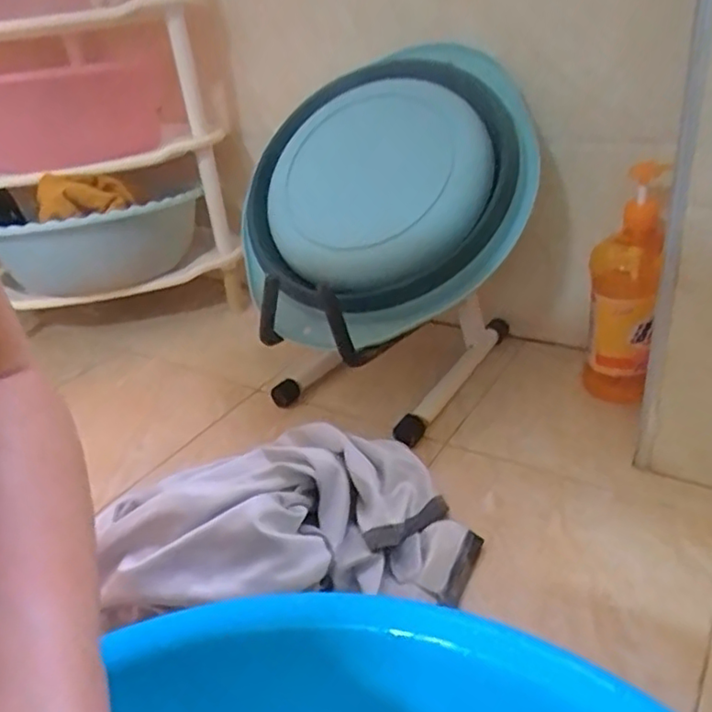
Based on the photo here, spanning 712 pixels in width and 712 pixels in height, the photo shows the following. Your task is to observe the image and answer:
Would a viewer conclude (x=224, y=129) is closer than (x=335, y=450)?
No

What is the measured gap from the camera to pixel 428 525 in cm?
61.4

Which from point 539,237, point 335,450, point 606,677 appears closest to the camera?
point 606,677

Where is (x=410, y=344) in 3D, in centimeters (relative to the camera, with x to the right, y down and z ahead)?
(8.1, -1.7, 94.2)

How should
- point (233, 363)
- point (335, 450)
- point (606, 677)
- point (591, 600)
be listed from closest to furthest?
point (606, 677)
point (591, 600)
point (335, 450)
point (233, 363)

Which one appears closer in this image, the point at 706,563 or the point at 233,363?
the point at 706,563

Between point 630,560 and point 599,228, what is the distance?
384 millimetres

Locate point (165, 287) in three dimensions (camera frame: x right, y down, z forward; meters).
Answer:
(-0.341, -0.122, 1.136)

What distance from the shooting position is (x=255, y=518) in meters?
0.539

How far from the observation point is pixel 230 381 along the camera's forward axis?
0.939 meters

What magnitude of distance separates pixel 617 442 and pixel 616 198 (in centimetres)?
27.5

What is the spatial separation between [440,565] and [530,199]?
395mm

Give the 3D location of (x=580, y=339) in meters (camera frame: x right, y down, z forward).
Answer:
(0.307, -0.022, 0.868)

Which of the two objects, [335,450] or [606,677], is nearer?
[606,677]

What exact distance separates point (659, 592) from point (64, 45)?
48.24 inches

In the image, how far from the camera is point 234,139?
105.3 centimetres

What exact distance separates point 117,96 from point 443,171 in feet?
1.986

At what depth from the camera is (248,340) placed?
40.74 inches

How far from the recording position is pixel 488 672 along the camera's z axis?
324mm

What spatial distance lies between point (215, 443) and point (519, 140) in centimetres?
51.7

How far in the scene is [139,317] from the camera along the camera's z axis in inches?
46.36

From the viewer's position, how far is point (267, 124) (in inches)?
40.55

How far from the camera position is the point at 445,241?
2.521ft
